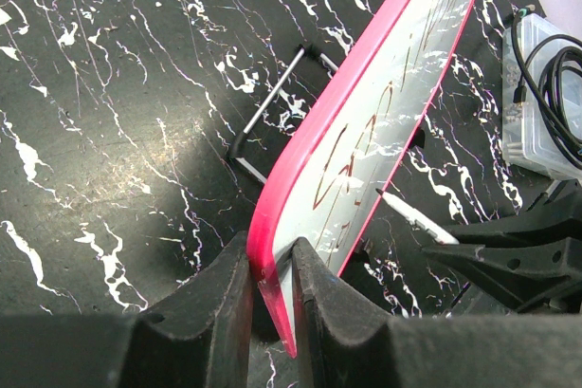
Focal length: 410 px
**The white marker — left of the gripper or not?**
No

